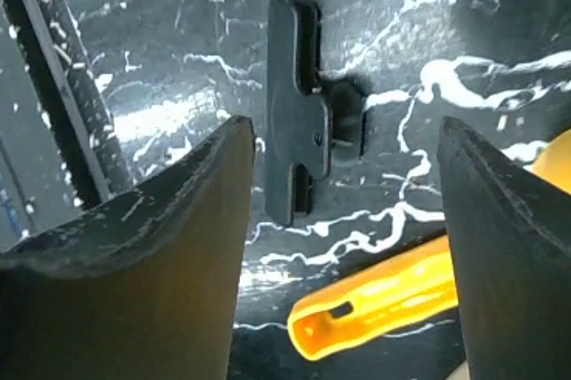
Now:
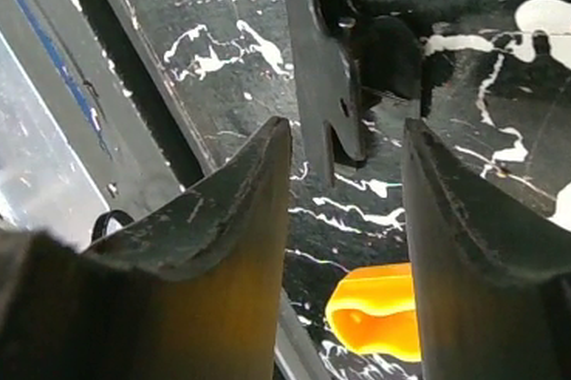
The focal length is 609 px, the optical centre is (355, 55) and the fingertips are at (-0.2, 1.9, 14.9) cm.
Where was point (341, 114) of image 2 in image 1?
[313, 147]
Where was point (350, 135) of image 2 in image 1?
[321, 162]
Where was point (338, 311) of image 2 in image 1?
[299, 320]
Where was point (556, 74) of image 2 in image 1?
[444, 107]
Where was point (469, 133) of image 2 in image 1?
[392, 161]
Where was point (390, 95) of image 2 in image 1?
[340, 141]
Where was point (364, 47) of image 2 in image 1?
[330, 101]
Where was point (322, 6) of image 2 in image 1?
[301, 79]
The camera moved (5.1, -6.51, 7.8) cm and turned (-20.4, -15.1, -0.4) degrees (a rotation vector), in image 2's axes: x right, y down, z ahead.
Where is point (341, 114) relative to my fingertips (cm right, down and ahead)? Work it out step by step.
Match in image 1: (313, 147)
Lens distortion: small
With the camera's turn undone = (313, 147) rotated by (20.4, 15.1, 0.4) degrees = (477, -74)
Disparity in y = -74 - 114 = -188 px
Pixels from centre = -74 - 55 = -129 px
Depth = (focal length * move down - pixels from centre * move ahead) / disparity = (609 * (-6.51) - (-129) * 7.8) / (-188) = (-3964.59 - (-1006.2)) / (-188) = -2958.39 / (-188) = 15.7 cm
Right of the camera = (x - centre x) * depth / focal length = (341 - 355) * 15.7 / 609 = -0.4 cm
Down from the camera = (y - centre y) * depth / focal length = (114 - 55) * 15.7 / 609 = 1.5 cm
From the fingertips = (right, down, depth) - fingertips = (-0.4, 1.5, 15.7) - (-0.2, 1.9, 14.9) = (-0.2, -0.4, 0.8) cm
Between the fingers? maybe
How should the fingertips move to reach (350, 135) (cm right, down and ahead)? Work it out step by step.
Match in image 1: (321, 162)
Lens distortion: small
With the camera's turn undone = (321, 162) rotated by (20.4, 15.1, 0.4) degrees = (485, -58)
Disparity in y = -58 - 135 = -193 px
Pixels from centre = -58 - 55 = -113 px
Depth = (focal length * move down - pixels from centre * move ahead) / disparity = (609 * (-6.51) - (-113) * 7.8) / (-193) = (-3964.59 - (-881.4)) / (-193) = -3083.19 / (-193) = 16.0 cm
Right of the camera = (x - centre x) * depth / focal length = (350 - 355) * 16.0 / 609 = -0.1 cm
Down from the camera = (y - centre y) * depth / focal length = (135 - 55) * 16.0 / 609 = 2.1 cm
From the fingertips = (right, down, depth) - fingertips = (-0.1, 2.1, 16.0) - (-0.2, 1.9, 14.9) = (0.1, 0.2, 1.1) cm
Between the fingers? maybe
